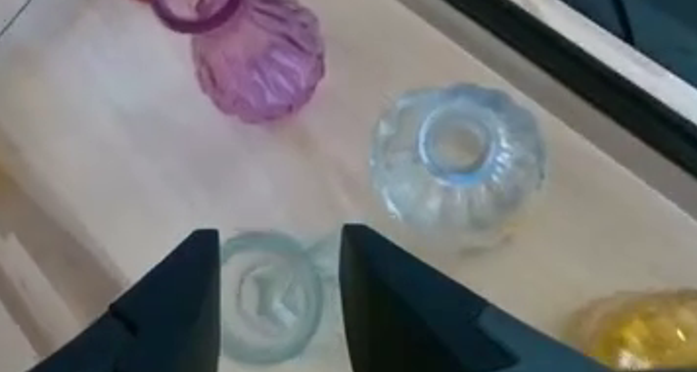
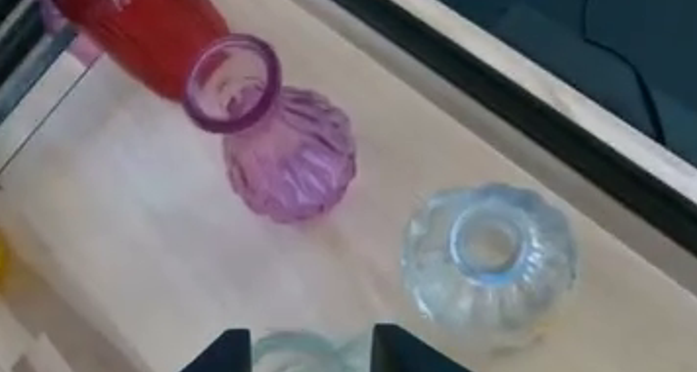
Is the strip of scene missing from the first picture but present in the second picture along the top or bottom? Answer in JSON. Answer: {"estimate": "top"}
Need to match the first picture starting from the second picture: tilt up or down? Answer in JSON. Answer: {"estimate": "down"}
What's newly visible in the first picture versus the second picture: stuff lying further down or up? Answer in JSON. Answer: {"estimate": "down"}
